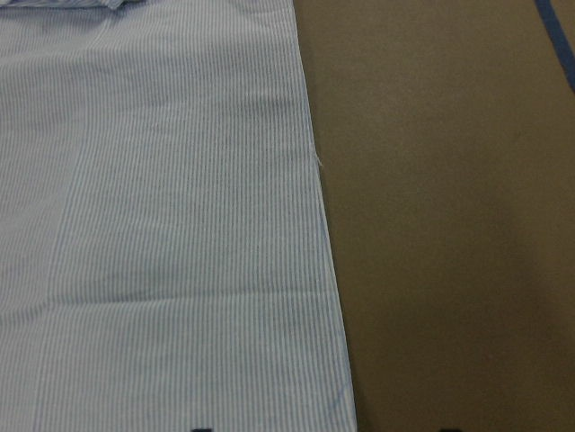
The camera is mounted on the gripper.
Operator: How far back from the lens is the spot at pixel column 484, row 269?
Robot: 21.2 cm.
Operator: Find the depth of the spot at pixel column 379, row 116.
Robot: 25.6 cm.
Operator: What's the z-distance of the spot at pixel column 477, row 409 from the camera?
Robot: 18.7 cm.
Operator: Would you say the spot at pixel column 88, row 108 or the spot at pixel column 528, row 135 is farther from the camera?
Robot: The spot at pixel column 88, row 108.
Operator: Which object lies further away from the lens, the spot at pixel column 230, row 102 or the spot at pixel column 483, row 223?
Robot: The spot at pixel column 230, row 102.
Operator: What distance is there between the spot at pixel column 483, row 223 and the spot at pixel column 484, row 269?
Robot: 2.5 cm.
